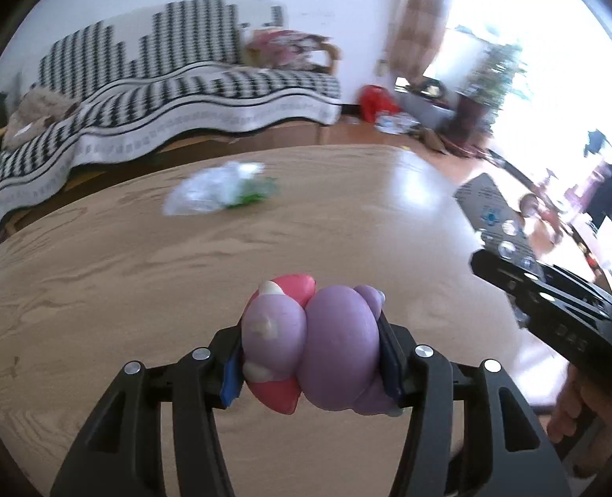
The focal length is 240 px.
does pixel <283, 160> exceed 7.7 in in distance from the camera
yes
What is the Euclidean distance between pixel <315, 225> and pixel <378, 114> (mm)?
2087 mm
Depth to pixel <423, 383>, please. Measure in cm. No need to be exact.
6 cm
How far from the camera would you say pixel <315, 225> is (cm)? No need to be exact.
33 cm
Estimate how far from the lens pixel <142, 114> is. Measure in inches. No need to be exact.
23 in
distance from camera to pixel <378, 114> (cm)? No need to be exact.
191 cm
